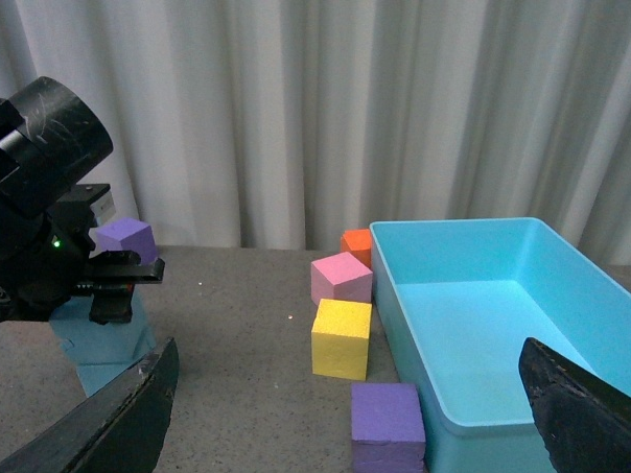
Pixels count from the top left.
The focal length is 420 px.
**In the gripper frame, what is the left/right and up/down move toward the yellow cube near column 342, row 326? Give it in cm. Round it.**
Go 3 cm right and 22 cm down.

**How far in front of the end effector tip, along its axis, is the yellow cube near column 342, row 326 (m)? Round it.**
Roughly 0.27 m ahead of the tips.

